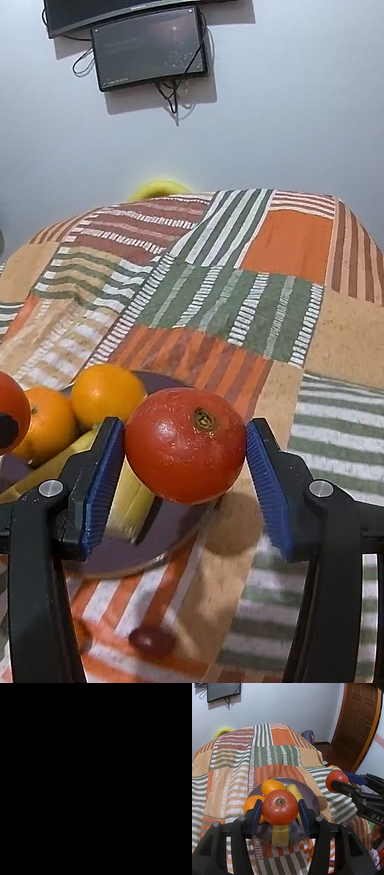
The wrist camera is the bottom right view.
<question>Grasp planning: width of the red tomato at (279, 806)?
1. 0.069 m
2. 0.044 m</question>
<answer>2</answer>
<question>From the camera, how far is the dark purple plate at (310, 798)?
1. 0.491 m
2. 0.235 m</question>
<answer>2</answer>
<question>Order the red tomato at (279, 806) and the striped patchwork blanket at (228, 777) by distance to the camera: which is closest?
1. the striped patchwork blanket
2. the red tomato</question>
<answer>2</answer>
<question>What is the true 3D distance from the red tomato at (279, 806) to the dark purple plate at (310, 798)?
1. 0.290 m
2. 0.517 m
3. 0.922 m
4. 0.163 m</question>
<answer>4</answer>
